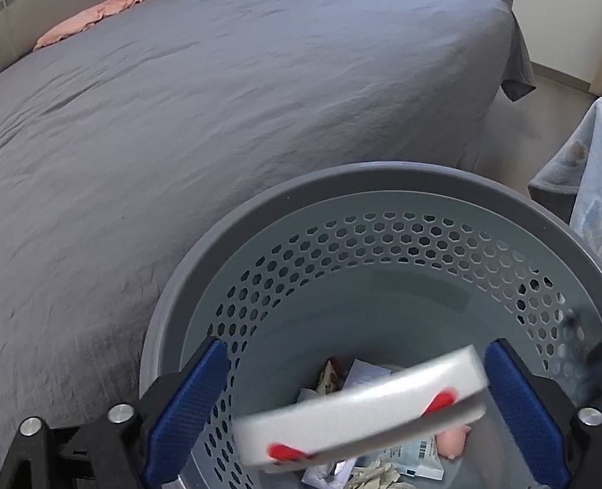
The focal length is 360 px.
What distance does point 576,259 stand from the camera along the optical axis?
16.8cm

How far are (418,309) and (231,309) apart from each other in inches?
6.89

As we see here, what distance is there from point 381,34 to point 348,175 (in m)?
0.33

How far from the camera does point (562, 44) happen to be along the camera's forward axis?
1.25 m

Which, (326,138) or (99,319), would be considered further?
(326,138)

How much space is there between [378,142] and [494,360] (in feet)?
0.88

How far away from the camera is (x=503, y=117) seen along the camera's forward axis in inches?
47.06

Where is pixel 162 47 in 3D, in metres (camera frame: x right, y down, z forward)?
(-0.243, -0.322, 0.498)

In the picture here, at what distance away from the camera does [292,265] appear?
0.26 meters

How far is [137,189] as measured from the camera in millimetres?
234

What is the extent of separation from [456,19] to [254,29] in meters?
0.37

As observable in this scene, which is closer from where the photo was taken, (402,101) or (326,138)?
(326,138)

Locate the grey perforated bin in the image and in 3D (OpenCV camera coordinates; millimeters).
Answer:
(386, 187), at (58, -39, 237)

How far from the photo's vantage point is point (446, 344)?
320 mm

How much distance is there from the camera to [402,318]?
32.3cm

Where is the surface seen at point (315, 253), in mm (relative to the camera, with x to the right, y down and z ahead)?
(11, 7, 265)

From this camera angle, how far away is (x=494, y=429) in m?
0.28

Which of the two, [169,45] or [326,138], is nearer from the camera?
[326,138]
